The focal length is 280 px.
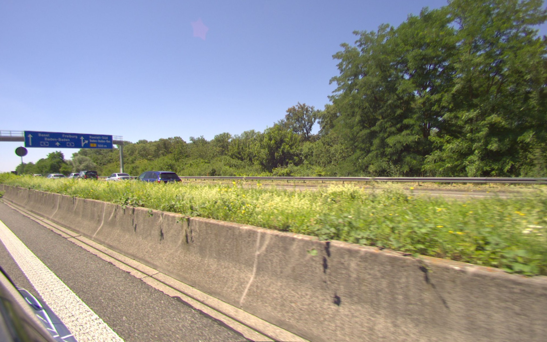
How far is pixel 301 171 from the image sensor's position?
3326cm

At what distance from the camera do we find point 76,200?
7.75m

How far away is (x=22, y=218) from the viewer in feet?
32.6

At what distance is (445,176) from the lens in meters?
20.3

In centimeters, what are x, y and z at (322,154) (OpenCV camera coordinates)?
(607, -173, 3270)

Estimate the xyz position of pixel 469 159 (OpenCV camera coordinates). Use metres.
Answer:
(13.42, -0.68, 19.05)

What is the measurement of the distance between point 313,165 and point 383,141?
8.88 metres

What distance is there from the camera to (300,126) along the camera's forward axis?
73.7 meters

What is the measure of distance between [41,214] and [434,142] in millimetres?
25807

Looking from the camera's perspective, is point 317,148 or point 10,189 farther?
point 317,148

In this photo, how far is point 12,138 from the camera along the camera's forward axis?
47351 millimetres

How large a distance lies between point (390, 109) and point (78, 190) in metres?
22.8

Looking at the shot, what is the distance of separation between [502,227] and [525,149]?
2330cm

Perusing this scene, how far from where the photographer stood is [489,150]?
67.3 feet

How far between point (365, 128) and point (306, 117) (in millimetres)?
49059

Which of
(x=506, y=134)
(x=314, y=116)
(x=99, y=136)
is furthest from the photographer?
(x=314, y=116)

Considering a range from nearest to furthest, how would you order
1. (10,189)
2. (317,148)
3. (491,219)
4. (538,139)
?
(491,219)
(10,189)
(538,139)
(317,148)

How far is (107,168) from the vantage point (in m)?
77.8

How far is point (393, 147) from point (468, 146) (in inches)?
197

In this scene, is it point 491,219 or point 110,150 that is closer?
point 491,219

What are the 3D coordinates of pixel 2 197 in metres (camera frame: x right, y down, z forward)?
(-17.05, 1.70, 18.19)

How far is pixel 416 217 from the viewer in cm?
299

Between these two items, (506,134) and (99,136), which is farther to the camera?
(99,136)
